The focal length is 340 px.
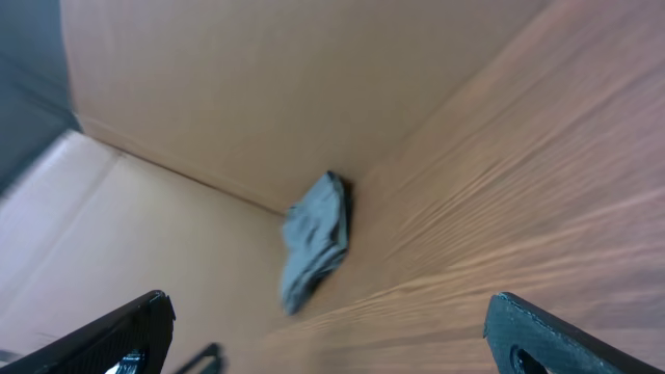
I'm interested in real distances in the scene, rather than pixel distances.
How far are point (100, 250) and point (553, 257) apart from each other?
106.6 cm

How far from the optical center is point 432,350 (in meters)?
0.335

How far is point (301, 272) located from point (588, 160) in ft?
1.868

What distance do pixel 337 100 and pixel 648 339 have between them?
0.610 m

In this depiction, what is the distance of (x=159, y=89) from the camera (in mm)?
831

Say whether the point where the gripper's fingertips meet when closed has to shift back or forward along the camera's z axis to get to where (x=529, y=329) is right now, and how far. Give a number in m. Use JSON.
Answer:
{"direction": "back", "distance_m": 0.019}

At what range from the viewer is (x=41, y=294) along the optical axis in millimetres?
846

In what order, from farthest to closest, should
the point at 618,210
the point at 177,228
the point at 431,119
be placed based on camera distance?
the point at 177,228 → the point at 431,119 → the point at 618,210

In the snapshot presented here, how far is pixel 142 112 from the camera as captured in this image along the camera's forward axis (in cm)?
91.6

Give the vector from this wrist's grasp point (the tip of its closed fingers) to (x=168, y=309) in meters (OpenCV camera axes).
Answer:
(-0.044, -0.001, -0.003)

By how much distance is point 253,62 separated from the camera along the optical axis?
69.5cm

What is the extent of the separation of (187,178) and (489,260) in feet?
3.308

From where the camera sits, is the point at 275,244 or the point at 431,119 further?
the point at 275,244

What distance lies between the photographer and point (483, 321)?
29.7 centimetres

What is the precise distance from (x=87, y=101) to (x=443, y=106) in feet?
3.117

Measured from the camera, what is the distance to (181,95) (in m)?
0.824

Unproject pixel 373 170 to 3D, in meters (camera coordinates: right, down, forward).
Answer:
(0.109, -0.036, 0.832)

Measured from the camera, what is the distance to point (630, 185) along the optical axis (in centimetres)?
24.1

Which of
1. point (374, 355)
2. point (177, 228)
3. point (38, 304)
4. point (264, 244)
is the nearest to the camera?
point (374, 355)

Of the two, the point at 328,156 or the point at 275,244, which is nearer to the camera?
the point at 328,156

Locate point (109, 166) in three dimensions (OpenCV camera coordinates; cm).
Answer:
(-68.4, -5.9, 104.1)

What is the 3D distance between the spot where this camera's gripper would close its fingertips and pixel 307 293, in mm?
706

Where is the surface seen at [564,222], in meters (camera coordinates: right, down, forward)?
(0.193, 0.030, 0.274)

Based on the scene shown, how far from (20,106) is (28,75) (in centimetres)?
15.9

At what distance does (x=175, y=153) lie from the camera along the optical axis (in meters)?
1.027

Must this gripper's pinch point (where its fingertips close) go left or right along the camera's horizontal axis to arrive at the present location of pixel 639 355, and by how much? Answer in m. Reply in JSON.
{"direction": "right", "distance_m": 0.175}

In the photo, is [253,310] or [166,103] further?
[253,310]
